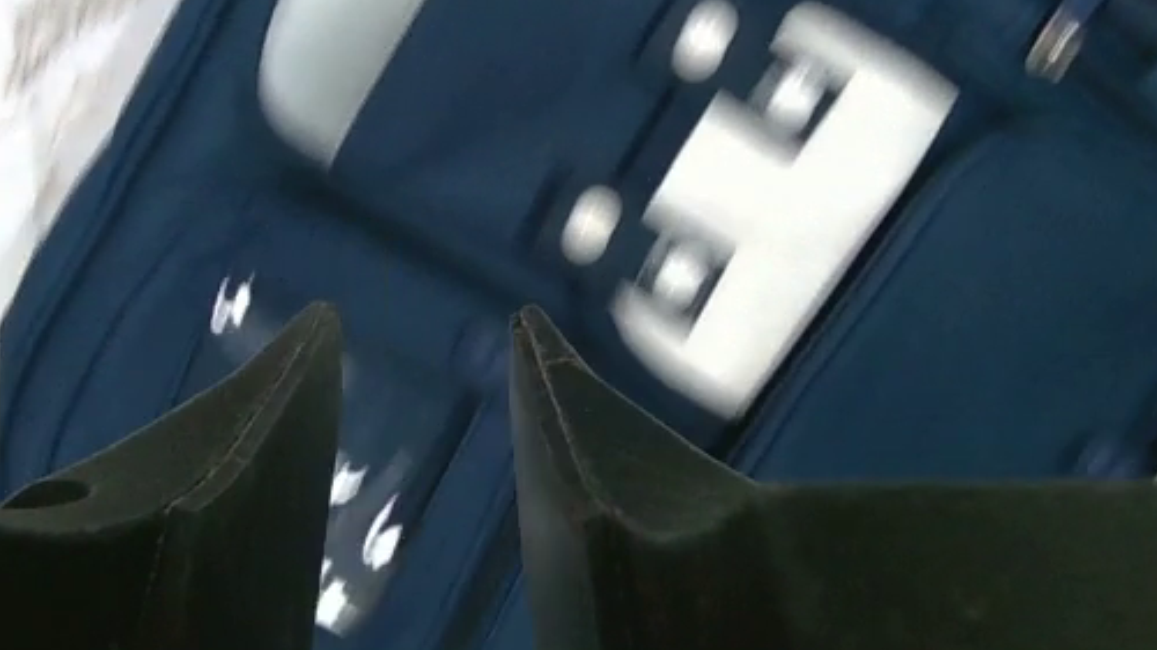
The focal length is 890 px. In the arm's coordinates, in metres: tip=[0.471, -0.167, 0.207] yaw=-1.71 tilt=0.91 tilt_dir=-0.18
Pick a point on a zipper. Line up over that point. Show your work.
Zipper: at (496, 567)
Spot straight below the gripper: (419, 305)
Offset right in the picture ≈ 0.023 m
Offset up in the picture ≈ -0.079 m
Picture right, in the arm's axes = (cos(yaw), sin(yaw)) = (cos(-1.71), sin(-1.71)) = (-0.139, -0.990)
Picture up, in the arm's axes = (-sin(yaw), cos(yaw)) = (0.990, -0.139)
Move = offset right × picture right + offset up × picture up = 0.023 × (-0.139, -0.990) + (-0.079) × (0.990, -0.139) = (-0.081, -0.012) m
Target = tip + move = (0.471, -0.167) + (-0.081, -0.012) = (0.390, -0.179) m
Distance to move = √((-0.081)² + (-0.012)²) = 0.082 m
Already lined up (within 0.02 m)? 0.082 ≥ 0.02, so no
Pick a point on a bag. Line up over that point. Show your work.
Bag: at (656, 1)
Spot straight below the gripper: (419, 305)
Offset right in the picture ≈ 0.069 m
Offset up in the picture ≈ 0.088 m
Picture right, in the arm's axes = (cos(yaw), sin(yaw)) = (cos(-1.71), sin(-1.71)) = (-0.139, -0.990)
Picture up, in the arm's axes = (-sin(yaw), cos(yaw)) = (0.990, -0.139)
Move = offset right × picture right + offset up × picture up = 0.069 × (-0.139, -0.990) + 0.088 × (0.990, -0.139) = (0.078, -0.081) m
Target = tip + move = (0.471, -0.167) + (0.078, -0.081) = (0.549, -0.248) m
Distance to move = √(0.078² + (-0.081)²) = 0.112 m
Already lined up (within 0.02 m)? 0.112 ≥ 0.02, so no
